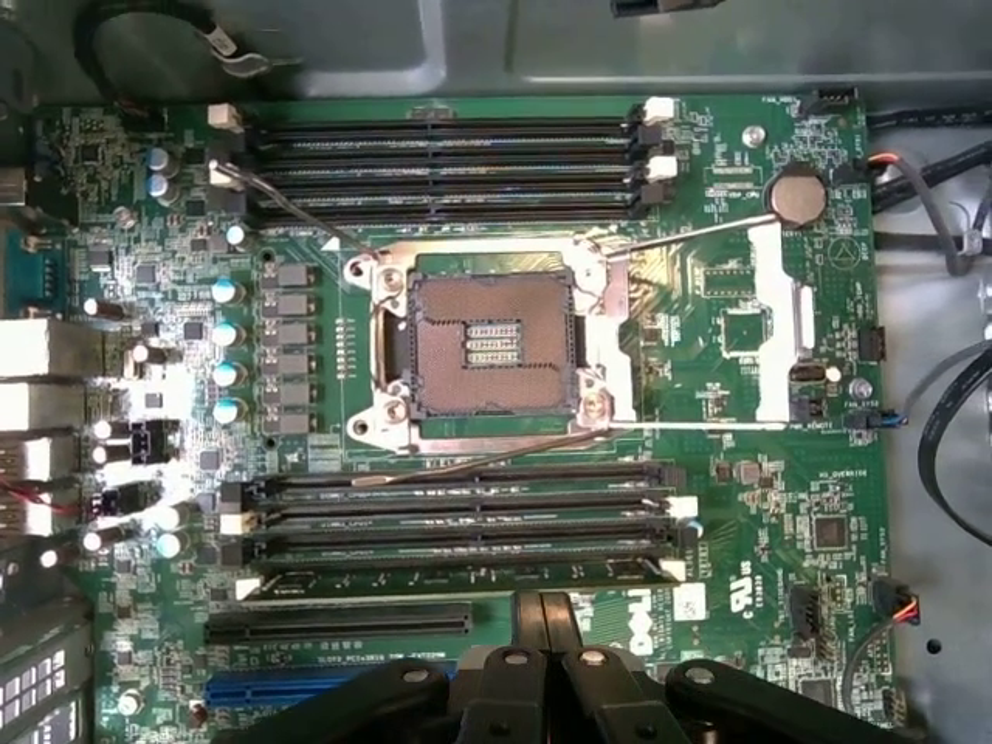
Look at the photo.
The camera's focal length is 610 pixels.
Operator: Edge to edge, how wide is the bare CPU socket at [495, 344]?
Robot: 5.8 cm
